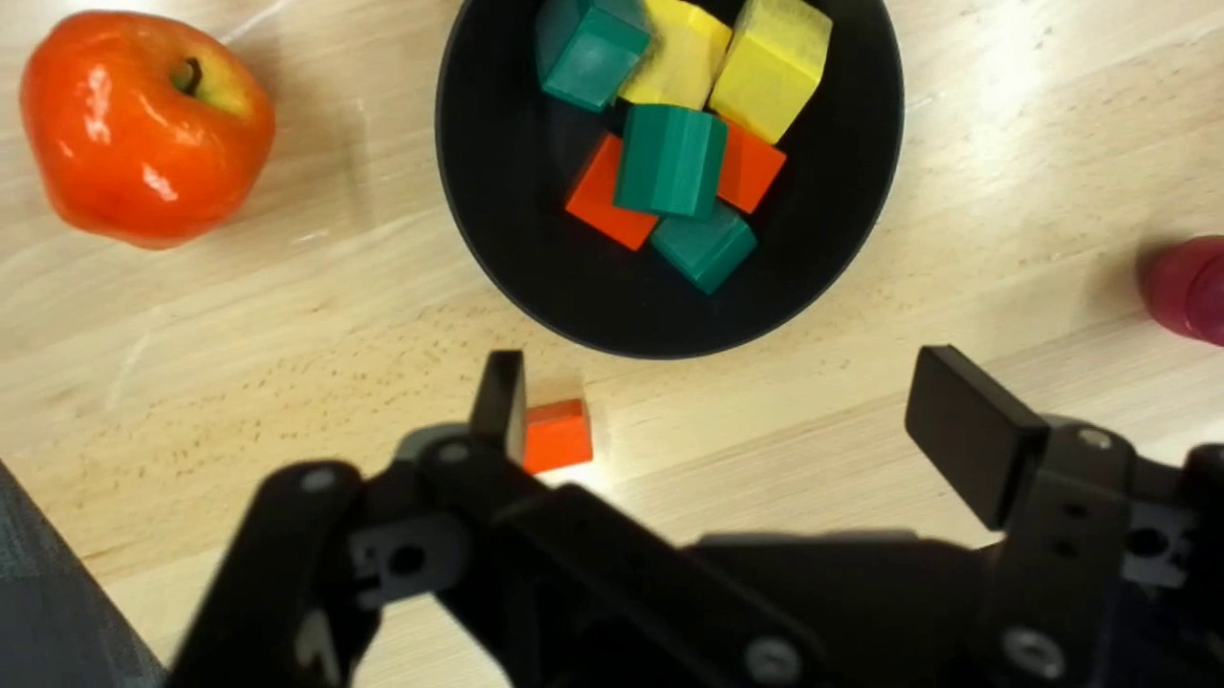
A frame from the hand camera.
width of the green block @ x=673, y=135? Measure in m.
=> 0.037 m
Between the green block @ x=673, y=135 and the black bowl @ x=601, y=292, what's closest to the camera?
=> the green block
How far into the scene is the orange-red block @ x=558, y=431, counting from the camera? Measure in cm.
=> 34.4 cm
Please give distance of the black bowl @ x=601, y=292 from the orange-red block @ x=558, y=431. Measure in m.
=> 0.078 m
